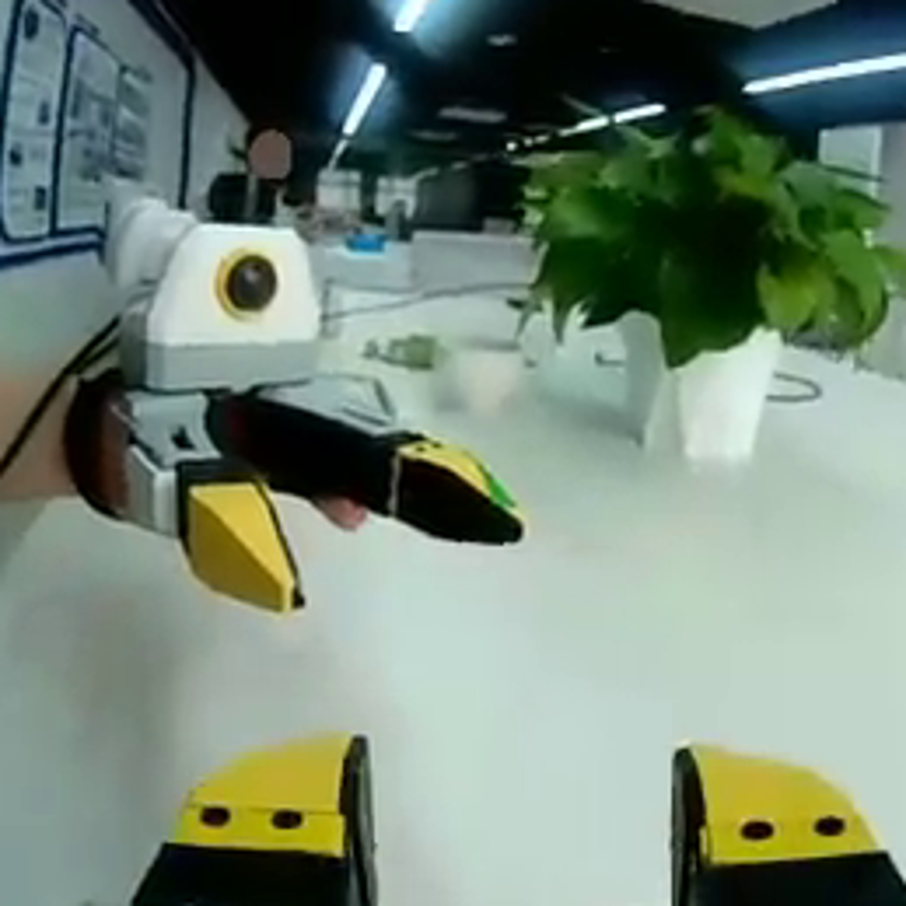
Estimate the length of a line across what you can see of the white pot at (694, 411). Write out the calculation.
Real span ≈ 13.1 cm
Edge pixels: (628, 385), (763, 400)
Span in pixels = √((763 - 628)² + (400 - 385)²) = 136 px
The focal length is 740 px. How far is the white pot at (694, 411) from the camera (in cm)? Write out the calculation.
Depth = focal length · real span / span in pixels = 740 · 13.1 / 136 = 71.3 cm
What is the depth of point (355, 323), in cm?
127.4
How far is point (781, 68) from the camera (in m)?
4.88
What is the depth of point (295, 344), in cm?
28.3
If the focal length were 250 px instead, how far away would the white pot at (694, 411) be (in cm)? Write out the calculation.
Depth = focal length · real span / span in pixels = 250 · 13.1 / 136 = 24.1 cm
